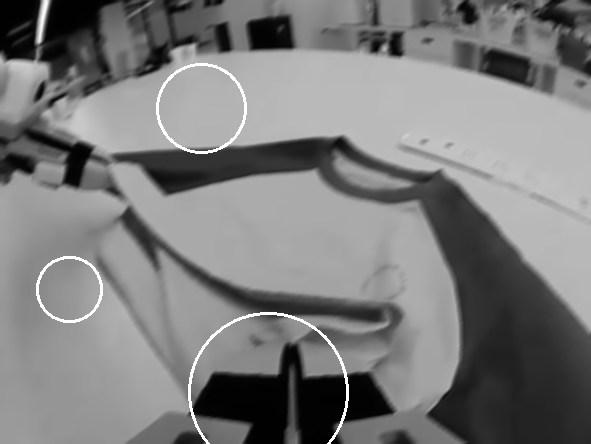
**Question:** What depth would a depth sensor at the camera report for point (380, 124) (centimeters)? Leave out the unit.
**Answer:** 39.6

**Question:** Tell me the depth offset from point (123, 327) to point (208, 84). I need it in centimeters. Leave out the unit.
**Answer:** 53.6

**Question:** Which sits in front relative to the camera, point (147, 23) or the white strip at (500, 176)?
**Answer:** white strip at (500, 176)

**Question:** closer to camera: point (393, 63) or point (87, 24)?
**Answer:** point (393, 63)

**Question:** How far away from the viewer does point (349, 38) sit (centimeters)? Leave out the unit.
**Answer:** 271.4

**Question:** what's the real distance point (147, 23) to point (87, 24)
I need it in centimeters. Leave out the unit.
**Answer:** 128.4

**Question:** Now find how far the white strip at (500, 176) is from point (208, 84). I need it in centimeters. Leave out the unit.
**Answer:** 72.5

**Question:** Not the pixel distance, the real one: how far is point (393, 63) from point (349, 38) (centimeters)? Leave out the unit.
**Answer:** 253.3

